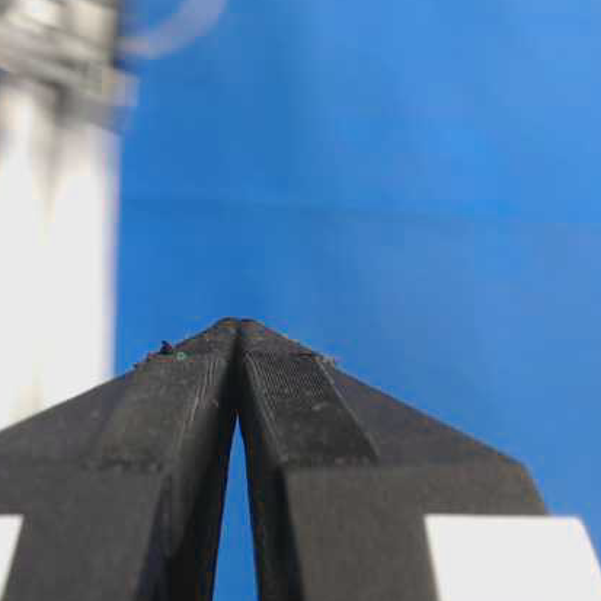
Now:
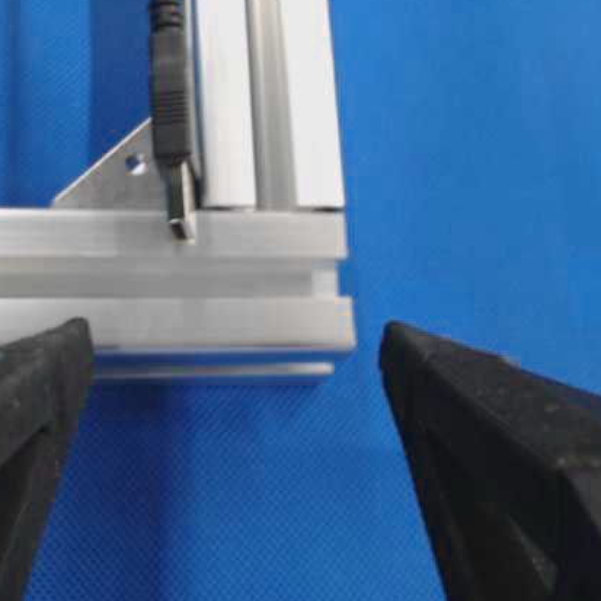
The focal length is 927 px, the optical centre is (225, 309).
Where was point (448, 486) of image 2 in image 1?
on the gripper
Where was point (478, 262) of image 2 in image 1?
out of view
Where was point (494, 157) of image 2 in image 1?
out of view
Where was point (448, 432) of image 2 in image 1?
on the gripper
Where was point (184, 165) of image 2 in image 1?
out of view
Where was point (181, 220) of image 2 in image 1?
out of view
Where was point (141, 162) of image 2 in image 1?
out of view
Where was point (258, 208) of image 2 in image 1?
out of view
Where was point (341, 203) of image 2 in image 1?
out of view
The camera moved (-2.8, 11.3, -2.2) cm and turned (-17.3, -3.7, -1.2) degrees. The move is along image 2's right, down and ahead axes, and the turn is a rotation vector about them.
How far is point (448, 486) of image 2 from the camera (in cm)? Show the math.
Same point in image 1: it moves with the camera, so can't triangulate
Depth ≈ 13.3 cm
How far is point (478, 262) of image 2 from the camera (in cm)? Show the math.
Same point in image 1: out of view, so can't triangulate
Depth ≈ 22.8 cm
